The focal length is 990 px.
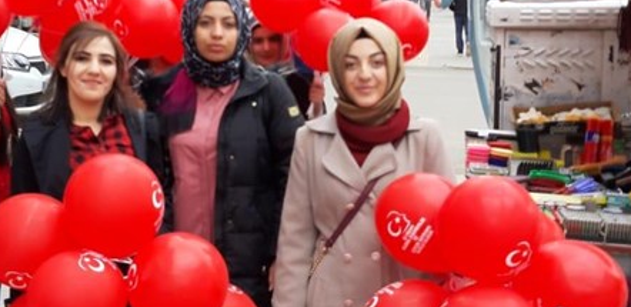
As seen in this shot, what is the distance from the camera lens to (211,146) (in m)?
3.27

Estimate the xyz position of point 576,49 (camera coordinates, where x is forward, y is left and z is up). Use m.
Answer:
(5.75, -1.48, 0.60)

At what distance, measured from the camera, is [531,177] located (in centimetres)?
473

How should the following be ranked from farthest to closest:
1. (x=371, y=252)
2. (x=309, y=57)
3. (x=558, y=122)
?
(x=558, y=122)
(x=309, y=57)
(x=371, y=252)

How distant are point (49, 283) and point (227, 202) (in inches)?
29.8

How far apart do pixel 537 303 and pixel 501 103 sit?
315cm

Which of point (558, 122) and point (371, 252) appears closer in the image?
point (371, 252)

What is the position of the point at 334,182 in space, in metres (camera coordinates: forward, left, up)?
(3.03, -0.06, -0.09)

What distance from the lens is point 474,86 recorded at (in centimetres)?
1647

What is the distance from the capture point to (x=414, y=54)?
4.86 m

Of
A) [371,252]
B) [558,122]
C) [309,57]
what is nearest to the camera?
[371,252]

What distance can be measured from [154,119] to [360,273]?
33.9 inches

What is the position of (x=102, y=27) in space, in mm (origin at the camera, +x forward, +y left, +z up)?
(3209, 700, 411)

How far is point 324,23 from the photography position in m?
4.37

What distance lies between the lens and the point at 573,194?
4493 mm

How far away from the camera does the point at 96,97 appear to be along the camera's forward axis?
3.16 m

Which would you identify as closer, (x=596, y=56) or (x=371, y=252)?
(x=371, y=252)

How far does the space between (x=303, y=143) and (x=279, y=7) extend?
167cm

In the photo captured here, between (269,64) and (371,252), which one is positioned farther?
(269,64)

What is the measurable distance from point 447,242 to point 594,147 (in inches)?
116

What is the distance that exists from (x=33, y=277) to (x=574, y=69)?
3.84 m

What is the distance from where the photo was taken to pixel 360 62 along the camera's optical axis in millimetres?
2934

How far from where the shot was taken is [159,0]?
415 centimetres
